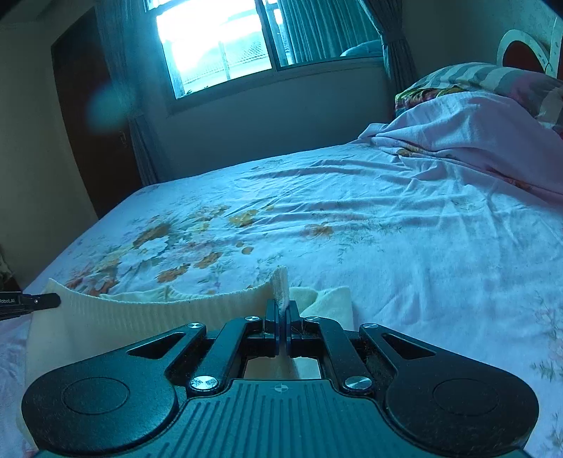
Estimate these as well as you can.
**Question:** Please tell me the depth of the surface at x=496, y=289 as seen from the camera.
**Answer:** The surface at x=496, y=289 sits about 228 millimetres away.

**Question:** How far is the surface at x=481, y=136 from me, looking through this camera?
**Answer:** 414 millimetres or so.

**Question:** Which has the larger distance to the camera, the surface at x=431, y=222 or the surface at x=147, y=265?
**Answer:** The surface at x=147, y=265, by depth.

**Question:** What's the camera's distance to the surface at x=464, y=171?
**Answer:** It's roughly 464 millimetres from the lens.

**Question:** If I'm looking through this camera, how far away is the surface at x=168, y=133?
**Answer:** Close to 1750 millimetres.

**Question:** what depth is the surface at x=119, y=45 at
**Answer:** Its depth is about 1264 millimetres.

